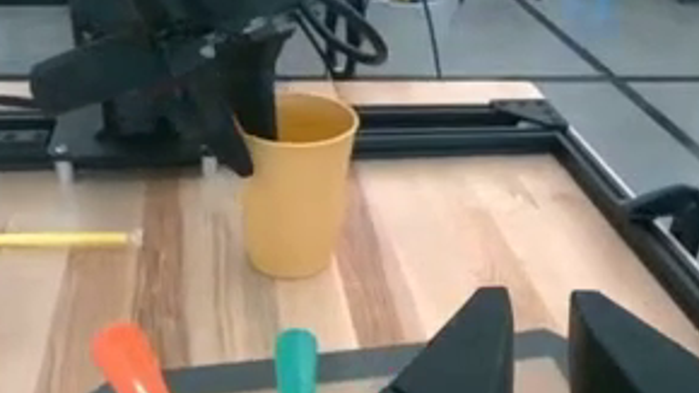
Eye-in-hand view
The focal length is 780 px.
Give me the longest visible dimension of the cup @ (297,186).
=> approx. 12.1 centimetres
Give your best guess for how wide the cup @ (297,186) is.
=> approx. 6.0 centimetres
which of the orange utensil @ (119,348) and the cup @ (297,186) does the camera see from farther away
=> the cup
